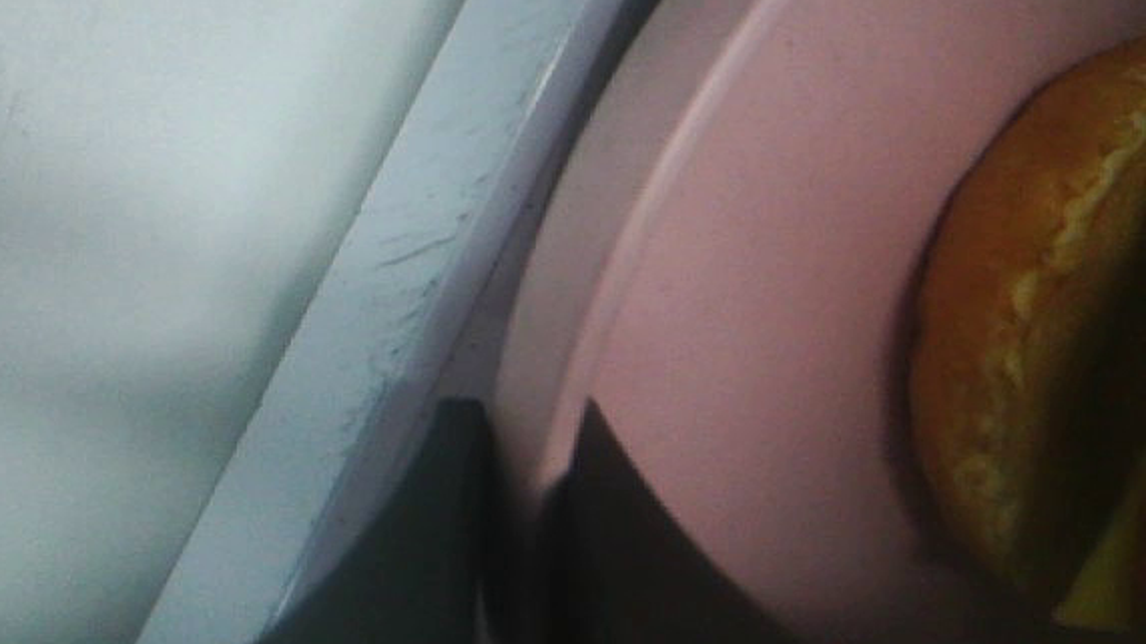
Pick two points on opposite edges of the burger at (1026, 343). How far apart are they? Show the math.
Actual span: about 6.7 cm
Edges: (1026, 105), (1026, 600)
Span in pixels = 600 - 105 = 495 px
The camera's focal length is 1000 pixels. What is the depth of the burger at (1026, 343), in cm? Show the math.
Depth = focal length * actual span / span in pixels = 1000 * 6.7 / 495 = 13.5 cm
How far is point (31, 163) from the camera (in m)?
0.15
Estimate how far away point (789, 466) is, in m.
0.14
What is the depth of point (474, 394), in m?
0.13
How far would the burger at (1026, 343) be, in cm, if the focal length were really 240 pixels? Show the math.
Depth = focal length * actual span / span in pixels = 240 * 6.7 / 495 = 3.2 cm
